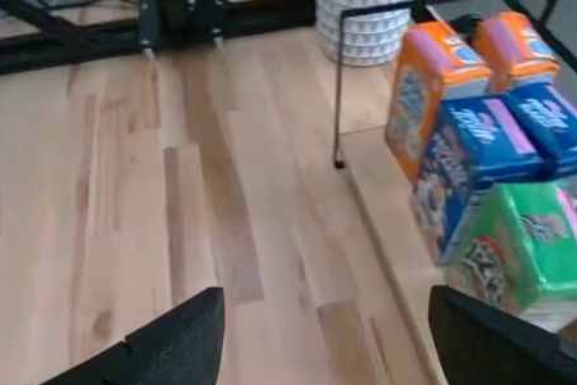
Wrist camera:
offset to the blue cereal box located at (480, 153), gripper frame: 110 mm to the right, 10 mm up, 173 mm forward.
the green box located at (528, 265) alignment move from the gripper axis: 117 mm to the right, 39 mm down.
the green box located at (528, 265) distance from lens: 224 mm.
